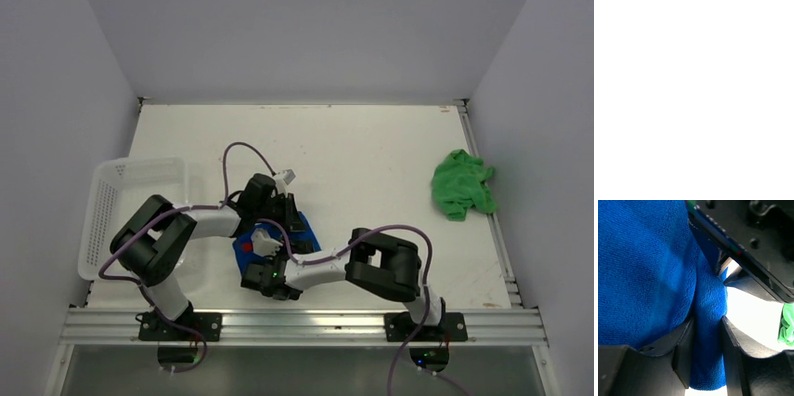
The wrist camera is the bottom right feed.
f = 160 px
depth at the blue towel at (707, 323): 13 centimetres
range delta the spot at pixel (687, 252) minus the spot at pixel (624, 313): 3 centimetres
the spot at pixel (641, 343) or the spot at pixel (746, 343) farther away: The spot at pixel (641, 343)
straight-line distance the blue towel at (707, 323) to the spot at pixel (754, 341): 5 centimetres
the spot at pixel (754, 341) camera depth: 9 centimetres
